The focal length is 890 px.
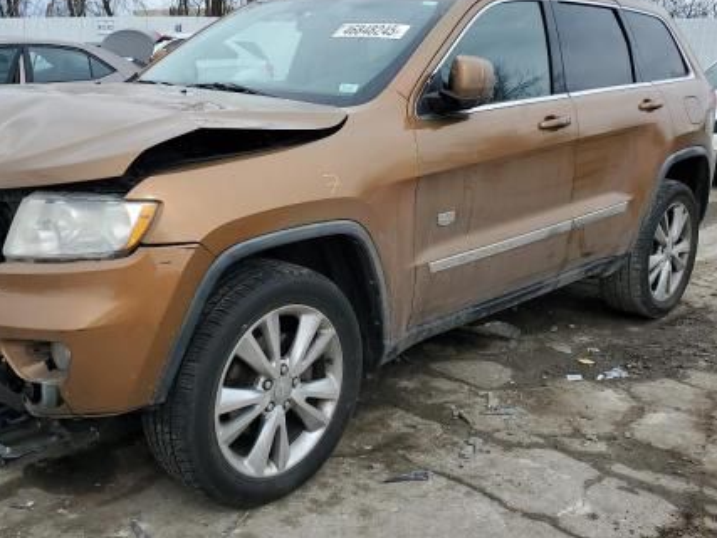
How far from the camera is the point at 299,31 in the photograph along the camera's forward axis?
391cm

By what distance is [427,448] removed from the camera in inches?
143

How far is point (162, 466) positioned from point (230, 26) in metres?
2.27

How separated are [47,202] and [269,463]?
1171 mm

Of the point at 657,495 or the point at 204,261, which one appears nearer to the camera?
the point at 204,261

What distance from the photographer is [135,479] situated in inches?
128

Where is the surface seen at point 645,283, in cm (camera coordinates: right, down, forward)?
(161, 8, 517)

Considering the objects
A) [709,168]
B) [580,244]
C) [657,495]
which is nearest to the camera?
[657,495]

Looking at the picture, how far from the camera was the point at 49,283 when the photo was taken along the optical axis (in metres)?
2.55

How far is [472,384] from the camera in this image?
4.32 m

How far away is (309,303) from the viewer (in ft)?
9.93

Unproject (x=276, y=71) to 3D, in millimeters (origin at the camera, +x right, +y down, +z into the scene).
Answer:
(-345, -829, 3705)

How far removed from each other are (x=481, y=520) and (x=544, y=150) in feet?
5.65

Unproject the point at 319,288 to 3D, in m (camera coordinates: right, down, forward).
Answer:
(-0.13, 0.07, 3.05)

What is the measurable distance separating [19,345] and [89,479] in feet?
2.75

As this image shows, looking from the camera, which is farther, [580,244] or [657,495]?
[580,244]

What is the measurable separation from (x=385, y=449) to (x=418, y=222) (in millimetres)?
917

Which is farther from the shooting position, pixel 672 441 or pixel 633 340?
pixel 633 340

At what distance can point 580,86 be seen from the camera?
441 centimetres

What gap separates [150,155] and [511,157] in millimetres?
1708

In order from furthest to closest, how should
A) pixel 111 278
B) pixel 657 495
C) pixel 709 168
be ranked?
1. pixel 709 168
2. pixel 657 495
3. pixel 111 278

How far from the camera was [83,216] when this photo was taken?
8.48 feet

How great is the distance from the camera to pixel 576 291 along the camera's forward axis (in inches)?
233
